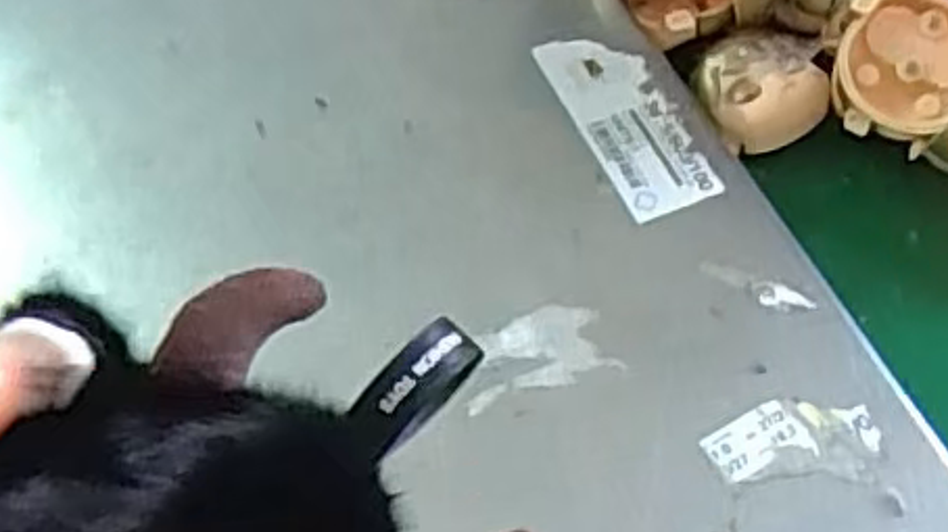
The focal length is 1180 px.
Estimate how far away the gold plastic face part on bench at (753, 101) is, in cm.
41.6
